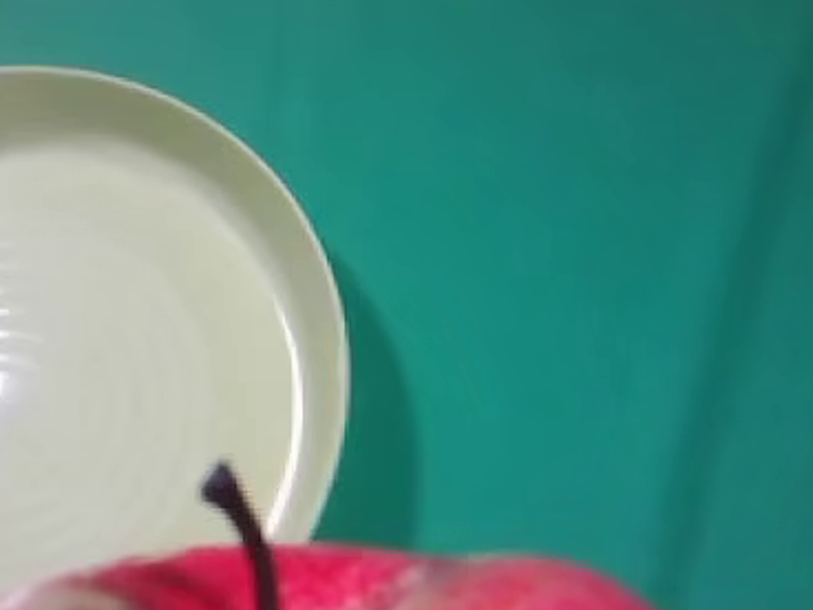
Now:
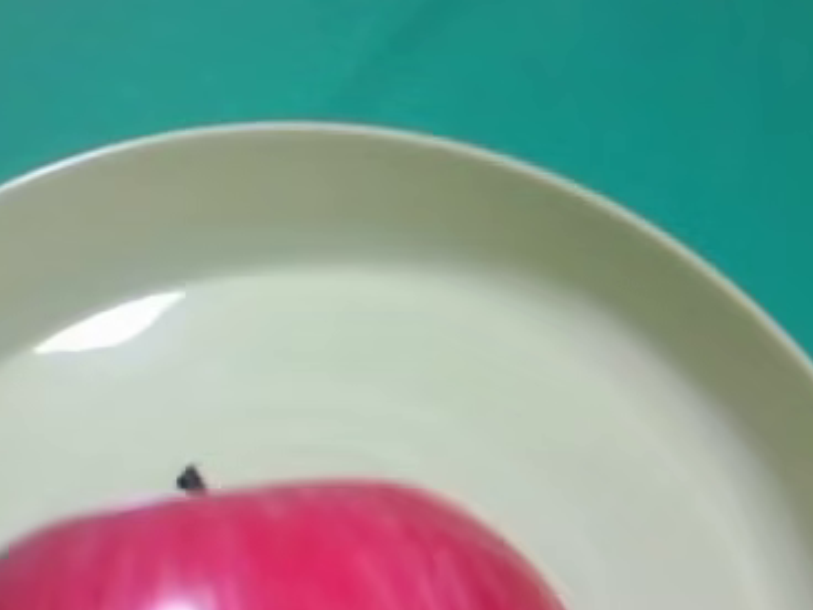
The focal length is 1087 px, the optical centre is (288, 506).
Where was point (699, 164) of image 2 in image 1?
[166, 62]
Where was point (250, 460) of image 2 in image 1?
out of view
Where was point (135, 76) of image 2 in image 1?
out of view
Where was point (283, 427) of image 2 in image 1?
out of view
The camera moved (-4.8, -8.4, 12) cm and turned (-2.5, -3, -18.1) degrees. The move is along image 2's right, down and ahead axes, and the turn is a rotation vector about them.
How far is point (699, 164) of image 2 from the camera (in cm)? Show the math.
Same point in image 1: (166, 62)
Lens distortion: small
With the camera's turn undone = (166, 62) rotated by (2.5, 3, 18.1) degrees = (374, -1)
Shift in x = 374 - 699 = -325 px
Pixels from centre = 374 - 288 = 86 px
Depth = (focal length × move right - pixels from centre × move ahead) / shift = (1087 × (-4.8) - 86 × 12) / (-325) = (-5217.6 - 1032) / (-325) = -6249.6 / (-325) = 19.2 cm
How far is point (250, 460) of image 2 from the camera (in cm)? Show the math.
Same point in image 1: out of view, so can't triangulate
Estimated depth ≈ 17.7 cm
